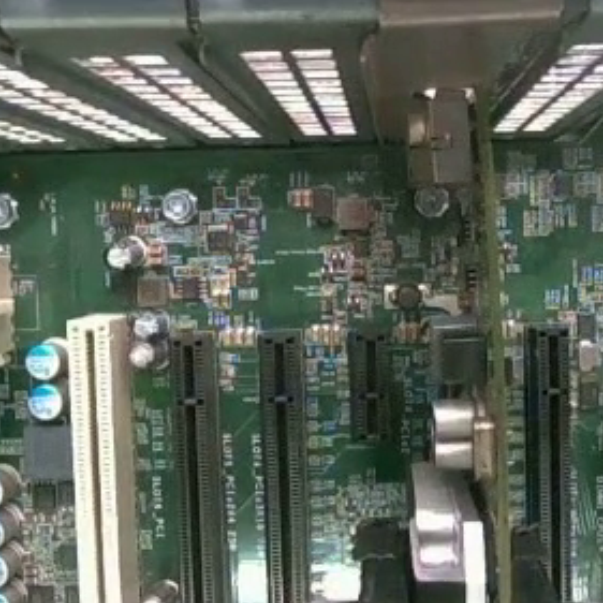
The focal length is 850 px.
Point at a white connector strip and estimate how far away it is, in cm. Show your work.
Position in the image: (97, 337)
Endpoints: (76, 494), (136, 491)
Size in pixels = √((136 - 76)² + (494 - 491)²) = 60 px
True size ≈ 1.3 cm
Distance from the camera = focal length · true size / size in pixels = 850 · 1.3 / 60 = 18.4 cm
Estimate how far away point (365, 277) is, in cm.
19.8
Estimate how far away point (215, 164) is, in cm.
19.7
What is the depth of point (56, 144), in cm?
18.3
